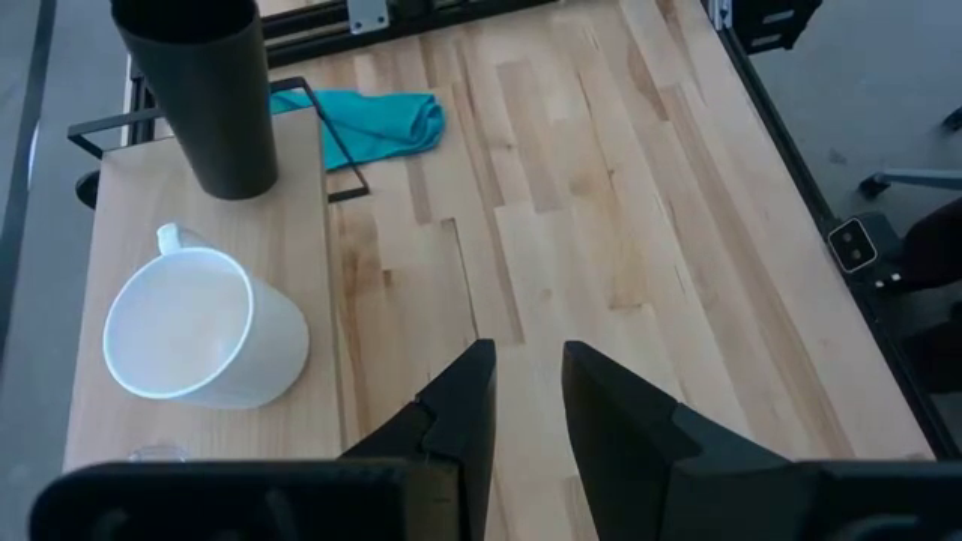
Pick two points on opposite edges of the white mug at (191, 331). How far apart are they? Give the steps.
Actual size ~ 11.1 cm
Endpoints: (123, 287), (283, 391)
Size in the image = sqrt((283 - 123)**2 + (391 - 287)**2) = 191 px
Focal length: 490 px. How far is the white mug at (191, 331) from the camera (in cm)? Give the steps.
Distance from the camera = focal length * actual size / size in the image = 490 * 11.1 / 191 = 28.5 cm
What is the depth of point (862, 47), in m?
1.520
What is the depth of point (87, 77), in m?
1.869
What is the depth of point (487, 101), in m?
0.594
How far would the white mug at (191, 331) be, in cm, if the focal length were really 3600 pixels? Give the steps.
Distance from the camera = focal length * actual size / size in the image = 3600 * 11.1 / 191 = 209.2 cm
